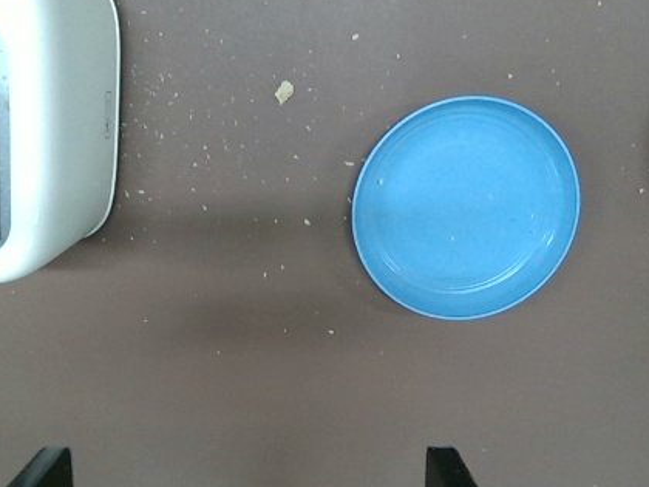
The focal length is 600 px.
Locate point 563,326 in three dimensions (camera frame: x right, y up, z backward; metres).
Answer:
(0.228, -0.080, -0.587)

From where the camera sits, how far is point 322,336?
1.885ft

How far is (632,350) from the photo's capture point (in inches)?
23.57

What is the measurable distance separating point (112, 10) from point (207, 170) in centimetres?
15.1

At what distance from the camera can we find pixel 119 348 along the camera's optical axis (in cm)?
56.5

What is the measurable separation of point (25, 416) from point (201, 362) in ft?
0.617

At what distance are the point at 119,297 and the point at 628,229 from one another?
475 millimetres

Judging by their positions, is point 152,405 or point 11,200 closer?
point 11,200

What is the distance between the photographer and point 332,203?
1.771 feet

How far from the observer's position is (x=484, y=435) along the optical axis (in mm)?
615

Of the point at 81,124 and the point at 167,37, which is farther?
the point at 167,37

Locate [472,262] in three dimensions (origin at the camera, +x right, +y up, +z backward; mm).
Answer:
(134, -17, -558)

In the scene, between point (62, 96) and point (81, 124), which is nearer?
point (62, 96)

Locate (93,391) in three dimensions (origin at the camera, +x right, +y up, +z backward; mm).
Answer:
(-227, -146, -577)

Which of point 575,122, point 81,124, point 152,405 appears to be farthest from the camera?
point 152,405

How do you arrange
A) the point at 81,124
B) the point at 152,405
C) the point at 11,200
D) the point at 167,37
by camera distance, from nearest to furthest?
the point at 11,200 → the point at 81,124 → the point at 167,37 → the point at 152,405

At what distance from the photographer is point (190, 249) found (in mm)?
543

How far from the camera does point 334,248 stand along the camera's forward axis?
0.551 metres

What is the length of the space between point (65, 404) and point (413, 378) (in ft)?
1.127

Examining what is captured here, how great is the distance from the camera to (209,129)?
0.515m

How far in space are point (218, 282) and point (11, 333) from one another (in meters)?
0.207

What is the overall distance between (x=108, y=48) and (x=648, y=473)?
26.06 inches

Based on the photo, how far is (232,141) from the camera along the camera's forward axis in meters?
0.519
